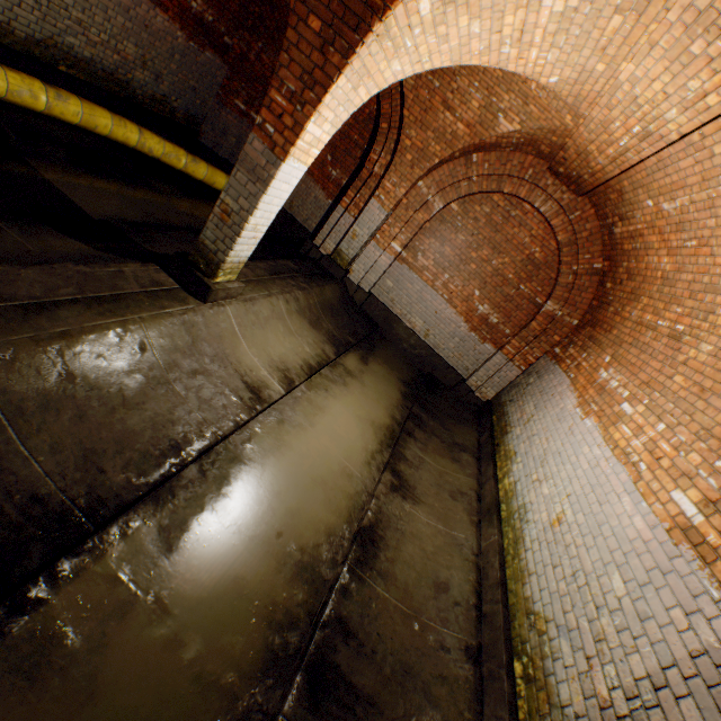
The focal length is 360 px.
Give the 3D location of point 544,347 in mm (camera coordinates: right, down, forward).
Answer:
(3948, -278, 7727)

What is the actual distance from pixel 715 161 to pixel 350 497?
16.0 feet

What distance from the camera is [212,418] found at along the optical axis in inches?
140

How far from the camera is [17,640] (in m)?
1.88

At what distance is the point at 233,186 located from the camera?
385 cm

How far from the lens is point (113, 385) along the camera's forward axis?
2.97 meters

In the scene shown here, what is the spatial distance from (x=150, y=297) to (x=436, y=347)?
6.56 metres

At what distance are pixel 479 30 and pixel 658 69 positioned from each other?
150 cm

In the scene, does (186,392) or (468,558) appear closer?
(186,392)

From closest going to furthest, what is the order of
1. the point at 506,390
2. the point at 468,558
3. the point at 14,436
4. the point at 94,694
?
the point at 94,694
the point at 14,436
the point at 468,558
the point at 506,390

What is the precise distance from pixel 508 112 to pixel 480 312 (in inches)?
154

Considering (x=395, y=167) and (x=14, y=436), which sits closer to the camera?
(x=14, y=436)

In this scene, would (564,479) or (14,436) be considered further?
(564,479)

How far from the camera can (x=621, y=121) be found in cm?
381

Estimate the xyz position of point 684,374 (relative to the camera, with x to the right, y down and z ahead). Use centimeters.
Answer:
(331, 14, 369)

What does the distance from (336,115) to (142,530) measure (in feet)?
13.3

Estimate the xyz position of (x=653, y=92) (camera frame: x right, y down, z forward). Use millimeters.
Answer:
(2544, -2319, 3125)

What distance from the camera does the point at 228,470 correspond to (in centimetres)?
342

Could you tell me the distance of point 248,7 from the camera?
7.36 metres

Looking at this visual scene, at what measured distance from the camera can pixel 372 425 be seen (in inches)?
223

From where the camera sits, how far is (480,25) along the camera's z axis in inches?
125

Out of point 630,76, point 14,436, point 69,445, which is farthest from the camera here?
point 630,76

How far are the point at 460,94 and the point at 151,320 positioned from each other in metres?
5.97
